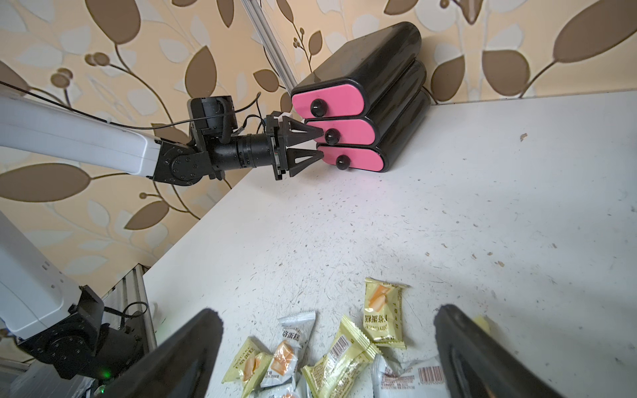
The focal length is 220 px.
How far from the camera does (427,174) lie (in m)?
0.39

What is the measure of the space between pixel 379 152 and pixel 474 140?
0.545ft

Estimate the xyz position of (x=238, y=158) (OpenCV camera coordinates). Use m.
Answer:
(-0.152, -0.063, 0.402)

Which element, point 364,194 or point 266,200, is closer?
point 364,194

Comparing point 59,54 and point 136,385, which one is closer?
point 136,385

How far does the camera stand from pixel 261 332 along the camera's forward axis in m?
0.33

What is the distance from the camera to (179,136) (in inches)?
25.58

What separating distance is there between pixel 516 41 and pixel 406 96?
0.20 metres

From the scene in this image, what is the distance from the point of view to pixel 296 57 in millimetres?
747

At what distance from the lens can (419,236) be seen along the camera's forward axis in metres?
0.32

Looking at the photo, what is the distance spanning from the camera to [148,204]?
0.64 m

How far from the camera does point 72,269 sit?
0.56 meters

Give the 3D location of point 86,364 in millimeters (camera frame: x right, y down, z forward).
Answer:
(-362, 241, 342)

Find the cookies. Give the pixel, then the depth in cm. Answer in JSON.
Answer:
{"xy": [347, 355], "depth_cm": 23.9}

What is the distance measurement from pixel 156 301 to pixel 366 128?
1.869 feet

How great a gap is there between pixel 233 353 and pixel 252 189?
1.322 ft

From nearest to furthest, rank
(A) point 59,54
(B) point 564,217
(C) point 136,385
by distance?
1. (C) point 136,385
2. (B) point 564,217
3. (A) point 59,54

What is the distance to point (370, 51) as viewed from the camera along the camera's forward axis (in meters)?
0.39
